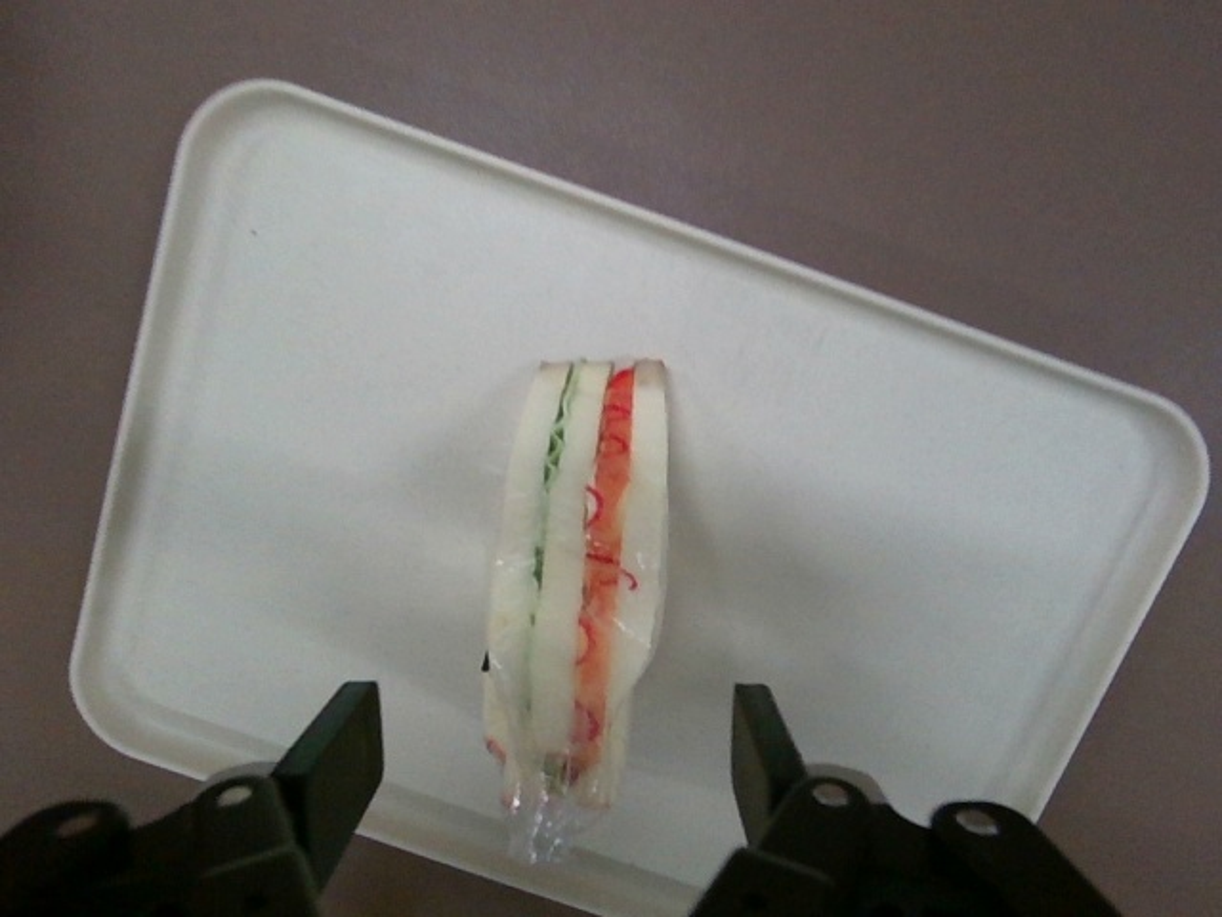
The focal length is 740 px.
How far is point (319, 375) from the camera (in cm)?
27.5
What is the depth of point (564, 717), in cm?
20.1
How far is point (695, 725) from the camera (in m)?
0.292
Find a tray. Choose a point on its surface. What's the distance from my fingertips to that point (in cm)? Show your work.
Where the fingertips would meet: at (561, 705), depth ≈ 16.3 cm
Tray: at (930, 520), depth ≈ 27.2 cm
Forward = object depth − fingertip depth = 27.2 − 16.3 = 10.9 cm
Right of the fingertips ≈ 12.8 cm
Down from the fingertips ≈ -3.3 cm
Total distance = √(forward² + right² + down²) = √(10.9² + 12.8² + (-3.3)²) = 17.1 cm
